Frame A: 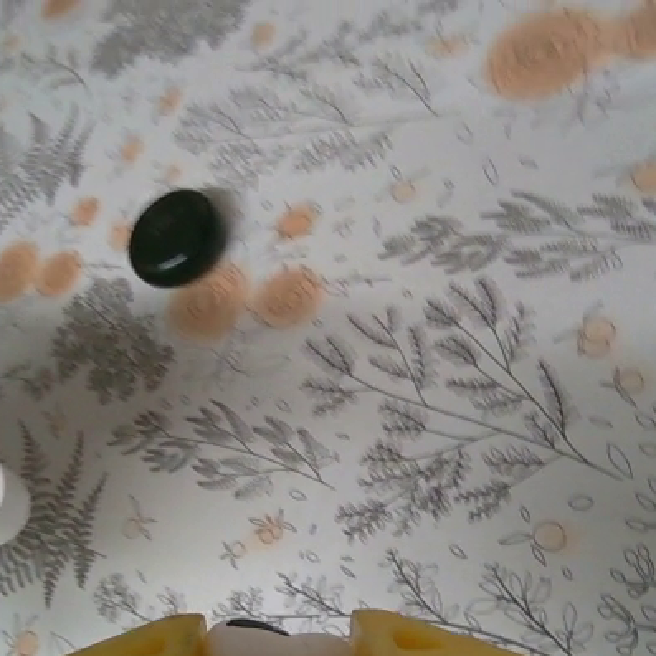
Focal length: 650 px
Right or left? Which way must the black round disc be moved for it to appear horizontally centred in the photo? right
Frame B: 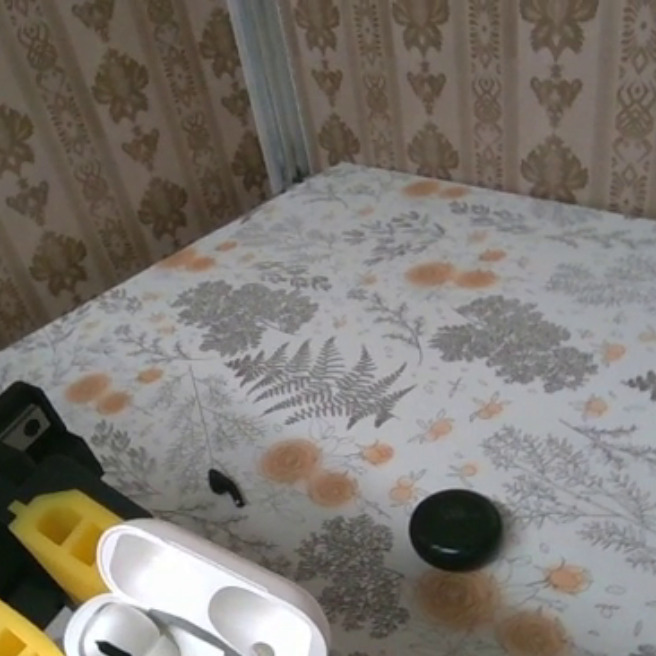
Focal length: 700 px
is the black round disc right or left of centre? right
